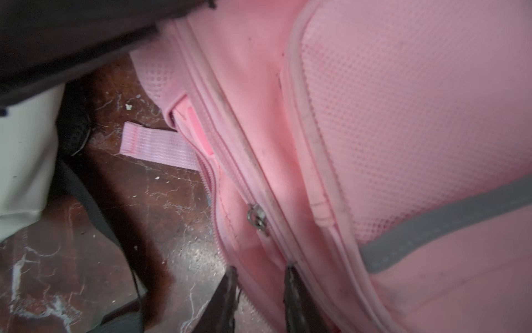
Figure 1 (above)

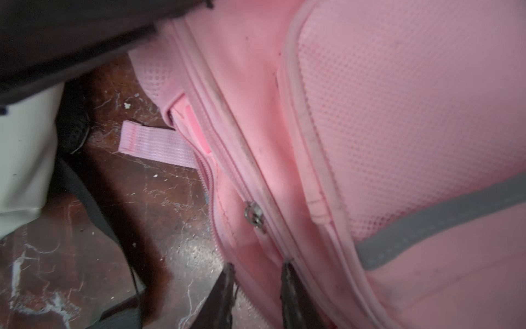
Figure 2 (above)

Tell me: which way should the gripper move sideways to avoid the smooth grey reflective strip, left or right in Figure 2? left
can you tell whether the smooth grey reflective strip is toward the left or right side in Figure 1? right
